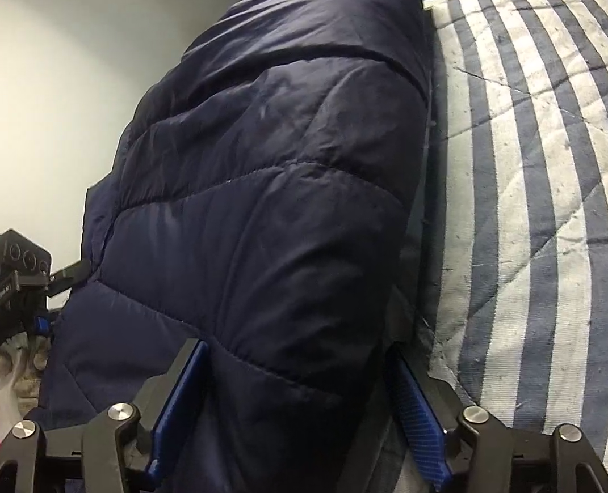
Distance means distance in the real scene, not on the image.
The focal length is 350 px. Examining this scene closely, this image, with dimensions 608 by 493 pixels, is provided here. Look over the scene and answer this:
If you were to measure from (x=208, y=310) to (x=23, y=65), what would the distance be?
25.28 inches

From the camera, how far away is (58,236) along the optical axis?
0.48 m

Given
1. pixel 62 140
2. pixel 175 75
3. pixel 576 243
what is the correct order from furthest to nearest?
pixel 62 140 > pixel 175 75 > pixel 576 243

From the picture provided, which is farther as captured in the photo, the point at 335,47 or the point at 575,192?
the point at 335,47

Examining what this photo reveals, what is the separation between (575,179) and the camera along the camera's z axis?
0.10 meters

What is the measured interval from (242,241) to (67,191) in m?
0.55

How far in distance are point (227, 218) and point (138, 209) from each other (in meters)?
0.09

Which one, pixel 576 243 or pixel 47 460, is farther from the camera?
pixel 576 243

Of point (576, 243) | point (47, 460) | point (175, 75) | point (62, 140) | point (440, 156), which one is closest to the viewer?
point (47, 460)

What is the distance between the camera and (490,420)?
69 mm

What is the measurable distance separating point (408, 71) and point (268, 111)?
58mm

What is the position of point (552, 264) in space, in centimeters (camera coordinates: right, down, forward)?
(7.9, 0.6, 9.2)

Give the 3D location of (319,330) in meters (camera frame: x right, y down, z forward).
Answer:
(0.004, 0.022, 0.093)

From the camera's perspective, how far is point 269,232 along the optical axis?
0.11m

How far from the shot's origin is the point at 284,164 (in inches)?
4.44

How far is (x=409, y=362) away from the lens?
0.10 m

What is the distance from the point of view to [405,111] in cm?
11.7

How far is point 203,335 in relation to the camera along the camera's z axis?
11.8 cm

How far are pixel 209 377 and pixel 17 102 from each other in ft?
2.03

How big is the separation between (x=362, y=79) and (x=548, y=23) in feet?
0.39

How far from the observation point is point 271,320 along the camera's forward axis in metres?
0.10

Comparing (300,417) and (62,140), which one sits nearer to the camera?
(300,417)

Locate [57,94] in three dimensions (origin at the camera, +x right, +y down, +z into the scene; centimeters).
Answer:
(-43.4, -27.3, 46.7)
